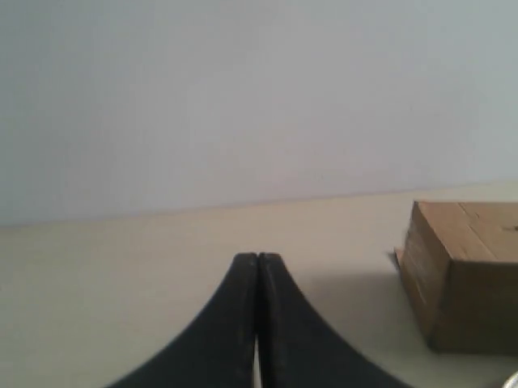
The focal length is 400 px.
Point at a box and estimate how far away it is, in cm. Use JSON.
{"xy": [465, 276], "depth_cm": 34.9}
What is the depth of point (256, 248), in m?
0.59
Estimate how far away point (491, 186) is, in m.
0.77
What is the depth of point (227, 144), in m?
0.68
